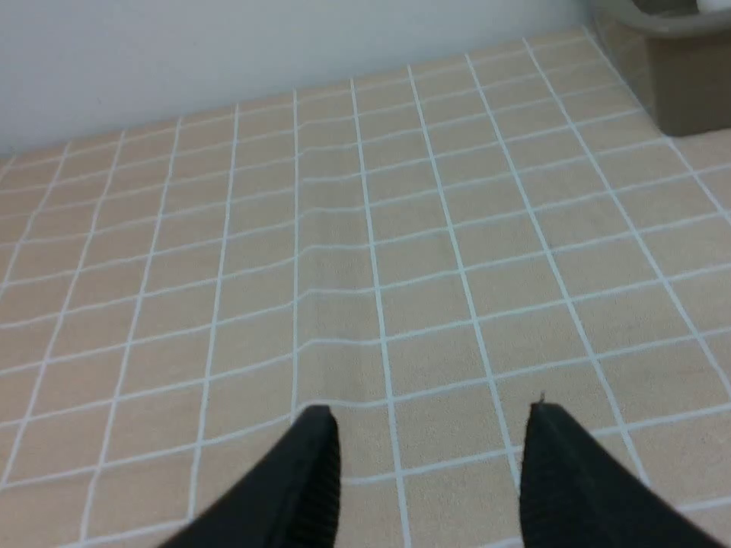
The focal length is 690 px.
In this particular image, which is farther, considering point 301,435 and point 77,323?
point 77,323

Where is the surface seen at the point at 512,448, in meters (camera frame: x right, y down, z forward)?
(0.062, 0.074, 0.287)

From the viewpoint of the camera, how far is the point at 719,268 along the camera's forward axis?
0.334 m

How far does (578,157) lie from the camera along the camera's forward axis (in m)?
0.426

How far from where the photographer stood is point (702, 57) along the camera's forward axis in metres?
0.364

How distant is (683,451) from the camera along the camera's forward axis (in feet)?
0.880

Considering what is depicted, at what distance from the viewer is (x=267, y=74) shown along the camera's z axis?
1.916 feet

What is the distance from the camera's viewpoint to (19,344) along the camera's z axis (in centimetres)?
41.3

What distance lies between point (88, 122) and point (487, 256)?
39.4 centimetres

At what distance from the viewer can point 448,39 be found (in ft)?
1.873

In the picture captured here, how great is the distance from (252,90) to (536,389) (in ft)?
1.288

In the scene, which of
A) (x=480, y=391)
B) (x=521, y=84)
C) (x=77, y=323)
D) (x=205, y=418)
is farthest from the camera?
(x=521, y=84)

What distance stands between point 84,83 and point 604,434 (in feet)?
1.626

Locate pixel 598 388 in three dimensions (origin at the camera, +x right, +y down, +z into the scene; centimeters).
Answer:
(10.3, 5.1, 29.9)

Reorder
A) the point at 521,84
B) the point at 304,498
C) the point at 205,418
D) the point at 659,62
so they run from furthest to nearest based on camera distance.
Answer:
the point at 521,84 > the point at 659,62 > the point at 205,418 > the point at 304,498

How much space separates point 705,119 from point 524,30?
0.210 metres

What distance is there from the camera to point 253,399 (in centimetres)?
34.1

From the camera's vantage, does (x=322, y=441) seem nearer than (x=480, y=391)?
Yes

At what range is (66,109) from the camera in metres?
0.595

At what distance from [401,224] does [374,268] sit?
40mm

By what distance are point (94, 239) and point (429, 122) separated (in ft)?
0.798

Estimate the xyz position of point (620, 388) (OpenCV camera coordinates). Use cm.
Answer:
(11.3, 5.1, 29.6)

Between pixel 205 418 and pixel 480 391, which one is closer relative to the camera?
pixel 480 391
